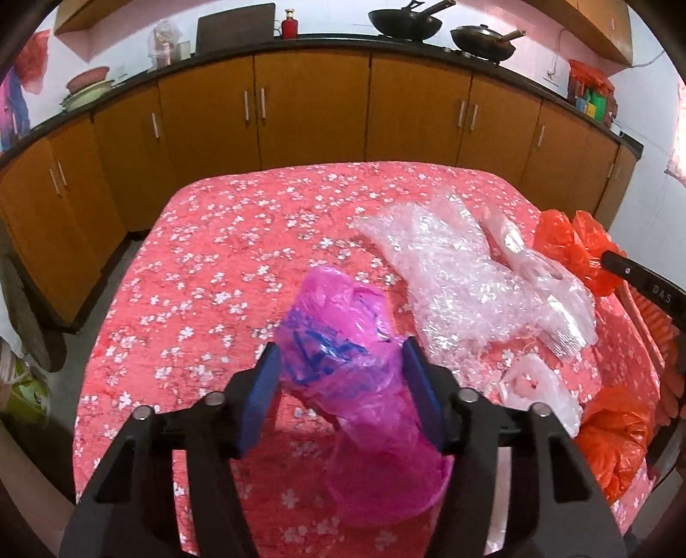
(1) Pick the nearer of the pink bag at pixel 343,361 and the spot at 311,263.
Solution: the pink bag at pixel 343,361
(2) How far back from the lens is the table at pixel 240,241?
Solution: The depth is 24cm.
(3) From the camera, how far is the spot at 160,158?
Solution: Roughly 78cm from the viewpoint.
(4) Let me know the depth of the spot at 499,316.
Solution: 13cm or so.
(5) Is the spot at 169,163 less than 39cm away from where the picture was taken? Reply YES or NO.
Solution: NO
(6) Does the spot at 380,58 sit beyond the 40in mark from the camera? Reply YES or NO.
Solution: NO
